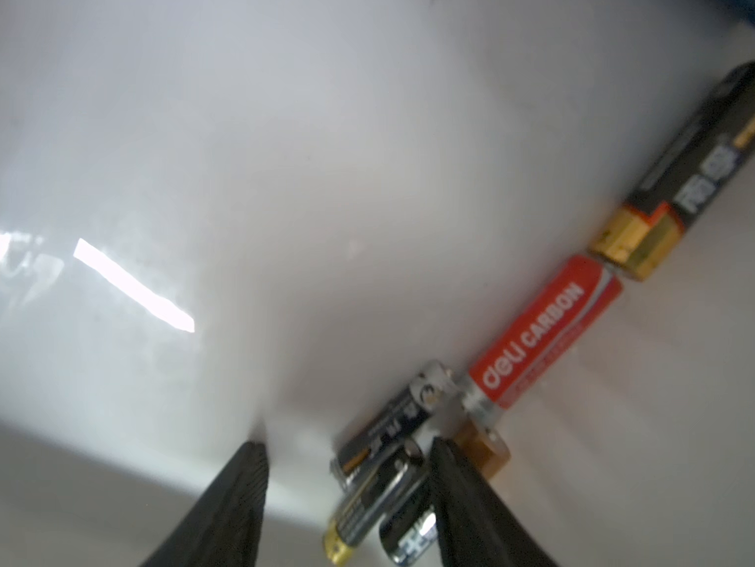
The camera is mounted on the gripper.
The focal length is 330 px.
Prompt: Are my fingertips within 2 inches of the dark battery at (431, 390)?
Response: Yes

